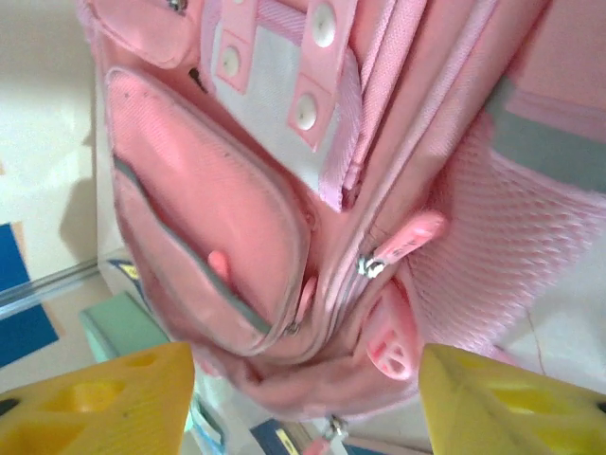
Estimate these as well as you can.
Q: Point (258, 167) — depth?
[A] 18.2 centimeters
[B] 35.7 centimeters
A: [A]
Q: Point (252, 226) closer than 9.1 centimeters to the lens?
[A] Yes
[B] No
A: [B]
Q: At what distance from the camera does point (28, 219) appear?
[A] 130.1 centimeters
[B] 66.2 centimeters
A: [B]
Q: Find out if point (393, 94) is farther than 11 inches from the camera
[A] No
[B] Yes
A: [A]
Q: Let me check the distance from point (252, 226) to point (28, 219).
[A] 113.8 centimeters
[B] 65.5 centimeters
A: [B]
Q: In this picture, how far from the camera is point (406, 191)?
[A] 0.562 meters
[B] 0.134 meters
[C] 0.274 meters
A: [B]
